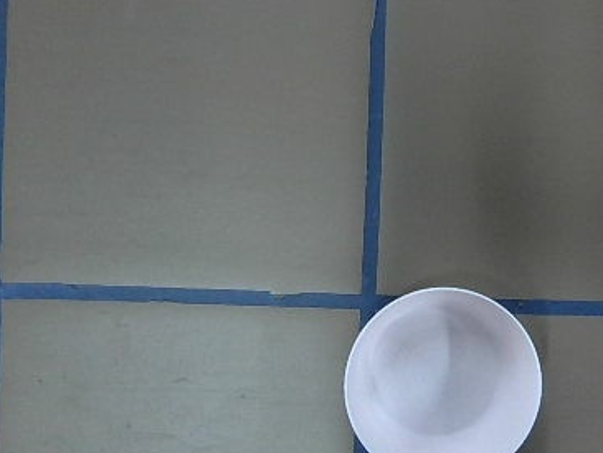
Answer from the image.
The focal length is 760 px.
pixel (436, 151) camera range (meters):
0.497
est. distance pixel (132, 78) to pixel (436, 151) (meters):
0.202
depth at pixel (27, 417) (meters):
0.519
